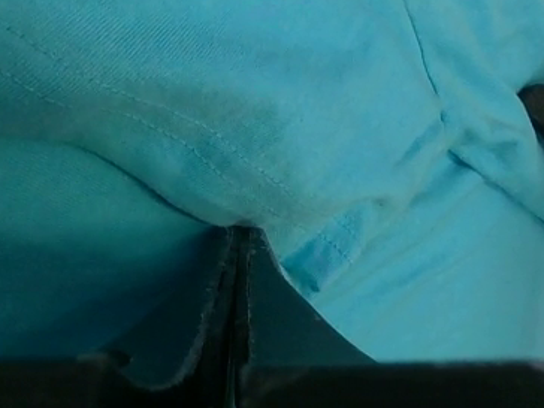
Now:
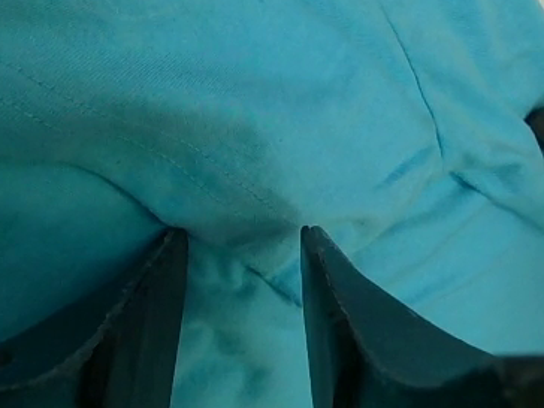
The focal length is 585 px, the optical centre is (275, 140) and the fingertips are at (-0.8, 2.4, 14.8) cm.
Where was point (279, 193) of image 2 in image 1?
[296, 175]
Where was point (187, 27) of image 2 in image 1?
out of view
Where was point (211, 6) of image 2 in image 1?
out of view
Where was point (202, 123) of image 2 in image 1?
[220, 102]
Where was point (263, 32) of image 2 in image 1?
out of view
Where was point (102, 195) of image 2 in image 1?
[107, 178]
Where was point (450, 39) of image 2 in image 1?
[455, 11]
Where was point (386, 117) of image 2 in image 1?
[402, 91]
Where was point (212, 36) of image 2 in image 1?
out of view
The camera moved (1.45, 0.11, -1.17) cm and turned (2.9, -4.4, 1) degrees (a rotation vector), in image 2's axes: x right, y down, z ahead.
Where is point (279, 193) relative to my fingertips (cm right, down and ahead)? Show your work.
Same point in image 1: (296, 175)
Lens distortion: small
Without the rotation = (296, 175) rotated by (-2.9, 4.4, -1) degrees = (342, 204)
Parallax in x = 342 − 279 = 63 px
Pixels from centre = 342 − 275 = 67 px
Depth = (focal length × move right − pixels from centre × move ahead) / parallax = (585 × 1.45 − 67 × (-1.17)) / 63 = (848.25 − (-78.39)) / 63 = 926.64 / 63 = 14.7 cm
Right of the camera = (x − centre x) × depth / focal length = (279 − 275) × 14.7 / 585 = 0.1 cm
Down from the camera = (y − centre y) × depth / focal length = (193 − 140) × 14.7 / 585 = 1.3 cm
From the fingertips = (right, down, depth) − fingertips = (0.1, 1.3, 14.7) − (-0.8, 2.4, 14.8) = (0.9, -1.1, -0.1) cm
Is that point where the fingertips would close? maybe
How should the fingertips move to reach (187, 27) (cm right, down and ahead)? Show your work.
Same point in image 1: out of view, so can't triangulate
Depth ≈ 13.4 cm
Right of the camera = (x − centre x) × depth / focal length = (187 − 275) × 13.4 / 585 = -2.0 cm
Down from the camera = (y − centre y) × depth / focal length = (27 − 140) × 13.4 / 585 = -2.6 cm
From the fingertips = (right, down, depth) − fingertips = (-2.0, -2.6, 13.4) − (-0.8, 2.4, 14.8) = (-1.2, -5.0, -1.4) cm
Is that point where the fingertips would close? no
